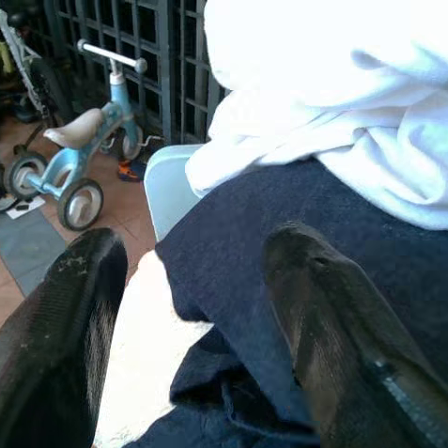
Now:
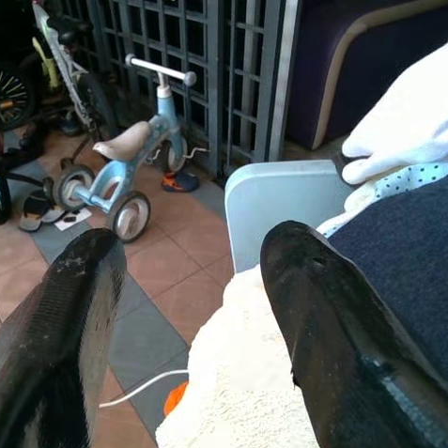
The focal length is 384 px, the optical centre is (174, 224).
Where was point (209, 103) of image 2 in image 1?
[163, 91]
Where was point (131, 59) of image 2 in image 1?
[83, 45]
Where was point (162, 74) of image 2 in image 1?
[113, 61]
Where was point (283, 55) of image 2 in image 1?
hidden
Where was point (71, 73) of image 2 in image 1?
[23, 58]
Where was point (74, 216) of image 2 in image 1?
[27, 204]
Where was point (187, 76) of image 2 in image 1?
[138, 63]
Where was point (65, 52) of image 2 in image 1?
[16, 35]
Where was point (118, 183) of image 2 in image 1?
[71, 171]
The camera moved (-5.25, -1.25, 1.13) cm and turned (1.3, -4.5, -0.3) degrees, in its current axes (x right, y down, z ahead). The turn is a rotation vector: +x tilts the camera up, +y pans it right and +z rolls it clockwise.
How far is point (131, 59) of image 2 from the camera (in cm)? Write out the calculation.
In image 1: (83, 45)
Lens distortion: small
With the camera's turn undone = (83, 45) rotated by (-1.3, 4.5, 0.3) degrees = (116, 58)
Disparity in x = 116 - 131 = -15 px
Pixels from centre = 116 - 174 = -58 px
Depth = (focal length × move right - pixels from centre × move ahead) / disparity = (384 × (-5.25) - (-58) × 1.13) / (-15) = (-2016 - (-65.54)) / (-15) = -1950.46 / (-15) = 130.0 cm
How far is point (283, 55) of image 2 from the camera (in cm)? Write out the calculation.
In image 1: hidden, so can't triangulate
Estimated depth ≈ 111.2 cm
